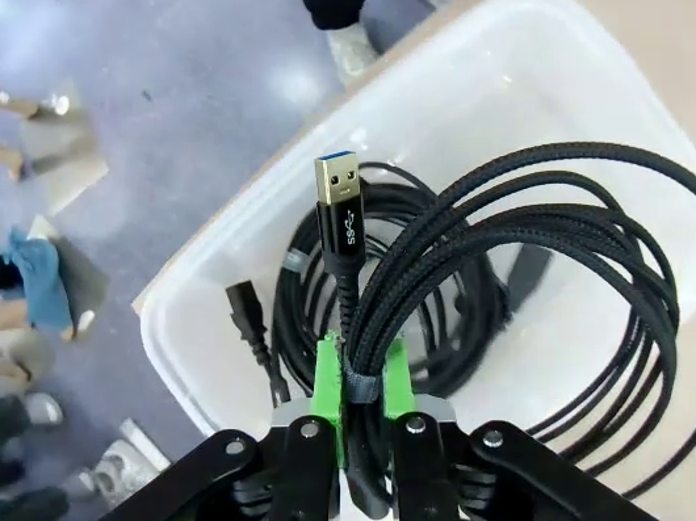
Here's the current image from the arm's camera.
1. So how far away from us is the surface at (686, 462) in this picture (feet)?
1.1 ft
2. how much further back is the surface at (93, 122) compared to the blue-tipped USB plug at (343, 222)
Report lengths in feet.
3.9 ft
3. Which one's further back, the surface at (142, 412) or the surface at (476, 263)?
the surface at (142, 412)
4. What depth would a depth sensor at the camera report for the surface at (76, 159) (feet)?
4.4 ft
